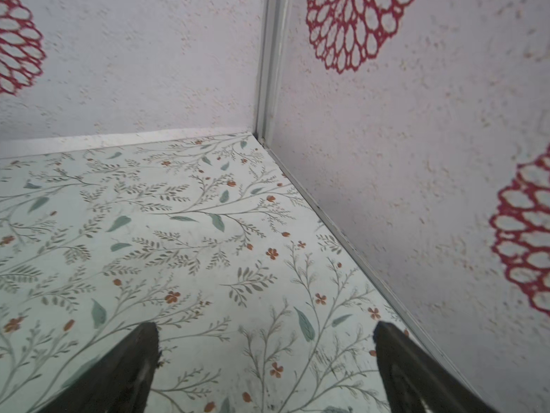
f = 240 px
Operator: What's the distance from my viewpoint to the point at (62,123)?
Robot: roughly 0.421 m
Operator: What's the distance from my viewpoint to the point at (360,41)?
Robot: roughly 0.323 m
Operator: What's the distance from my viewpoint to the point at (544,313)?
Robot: roughly 0.216 m
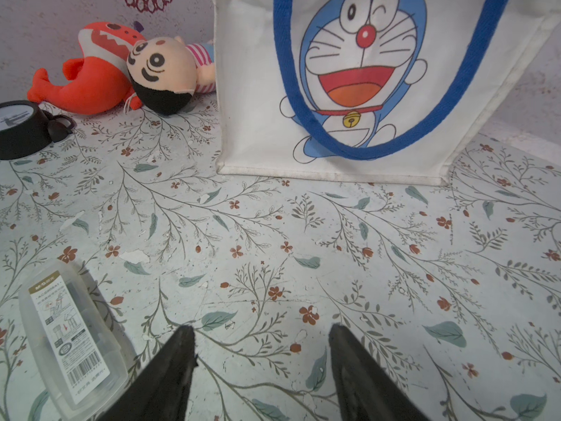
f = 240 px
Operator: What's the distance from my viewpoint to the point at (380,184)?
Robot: roughly 0.333 m
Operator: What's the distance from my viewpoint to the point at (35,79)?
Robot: roughly 0.323 m
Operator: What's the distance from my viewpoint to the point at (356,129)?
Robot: roughly 0.286 m
